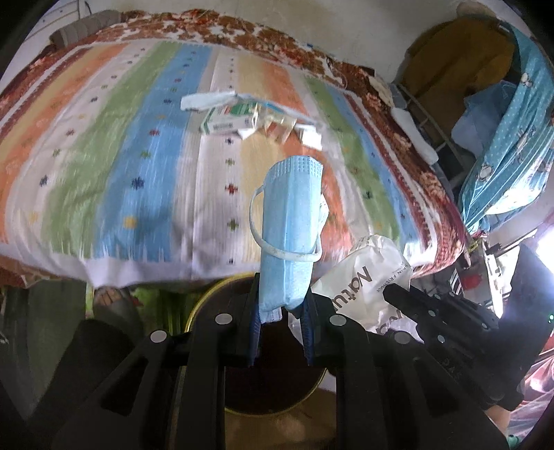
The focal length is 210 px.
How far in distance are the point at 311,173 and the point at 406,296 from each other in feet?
0.456

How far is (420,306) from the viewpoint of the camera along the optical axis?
0.458 ft

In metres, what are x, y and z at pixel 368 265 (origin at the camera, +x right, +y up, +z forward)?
(0.084, -0.034, 0.187)

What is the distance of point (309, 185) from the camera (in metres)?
0.092

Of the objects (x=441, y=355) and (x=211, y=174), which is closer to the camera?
(x=441, y=355)

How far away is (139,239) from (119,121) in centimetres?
25.7

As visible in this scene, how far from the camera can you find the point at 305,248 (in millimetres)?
94

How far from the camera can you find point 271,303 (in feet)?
0.307

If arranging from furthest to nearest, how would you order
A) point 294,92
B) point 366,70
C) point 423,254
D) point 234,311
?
point 366,70 → point 294,92 → point 423,254 → point 234,311

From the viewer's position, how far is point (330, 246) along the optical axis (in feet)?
1.212

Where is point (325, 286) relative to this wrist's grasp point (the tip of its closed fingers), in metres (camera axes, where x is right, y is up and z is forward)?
(0.045, -0.021, 0.072)

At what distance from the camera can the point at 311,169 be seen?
0.092 m

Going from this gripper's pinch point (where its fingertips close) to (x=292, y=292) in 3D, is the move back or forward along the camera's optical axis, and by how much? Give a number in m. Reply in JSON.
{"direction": "back", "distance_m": 0.038}

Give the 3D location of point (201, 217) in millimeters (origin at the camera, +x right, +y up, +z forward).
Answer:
(-108, 17, 277)

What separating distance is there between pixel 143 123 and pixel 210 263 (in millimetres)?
292

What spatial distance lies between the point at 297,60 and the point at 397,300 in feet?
3.598

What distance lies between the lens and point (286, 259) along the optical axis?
0.303 feet

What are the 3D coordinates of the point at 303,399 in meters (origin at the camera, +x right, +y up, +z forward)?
(0.038, -0.285, 0.270)

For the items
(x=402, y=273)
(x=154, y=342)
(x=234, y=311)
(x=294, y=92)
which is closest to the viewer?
(x=154, y=342)

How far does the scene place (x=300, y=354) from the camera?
389mm

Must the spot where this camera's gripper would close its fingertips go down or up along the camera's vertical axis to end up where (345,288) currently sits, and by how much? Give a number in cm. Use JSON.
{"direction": "down", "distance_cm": 2.2}

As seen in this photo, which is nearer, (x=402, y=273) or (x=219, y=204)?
(x=402, y=273)

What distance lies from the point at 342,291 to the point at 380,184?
45.8 centimetres

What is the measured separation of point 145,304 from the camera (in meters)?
0.443

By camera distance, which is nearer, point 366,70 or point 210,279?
point 210,279

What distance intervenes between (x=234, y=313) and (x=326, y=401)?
44.3 cm

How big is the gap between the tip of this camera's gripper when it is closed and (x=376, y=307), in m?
0.109
